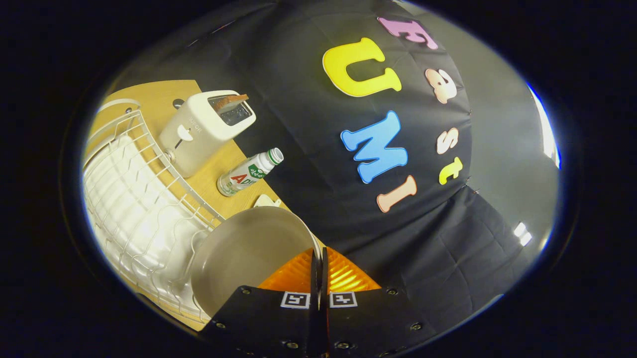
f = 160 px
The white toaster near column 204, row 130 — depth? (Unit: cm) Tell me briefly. It's roughly 19.3 centimetres from the lens.
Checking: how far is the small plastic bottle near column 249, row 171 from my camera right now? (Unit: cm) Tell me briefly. Around 31.5 centimetres.
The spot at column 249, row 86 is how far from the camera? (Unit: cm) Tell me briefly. Looks like 45.3 centimetres.
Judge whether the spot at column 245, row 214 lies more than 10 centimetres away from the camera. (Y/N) Y
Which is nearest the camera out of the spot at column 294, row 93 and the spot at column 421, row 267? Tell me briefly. Closer: the spot at column 294, row 93
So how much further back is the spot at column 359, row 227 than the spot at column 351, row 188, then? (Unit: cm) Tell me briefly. The spot at column 359, row 227 sits 18.1 centimetres further back.
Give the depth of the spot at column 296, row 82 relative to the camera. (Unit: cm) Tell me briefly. Maybe 48.2 centimetres.
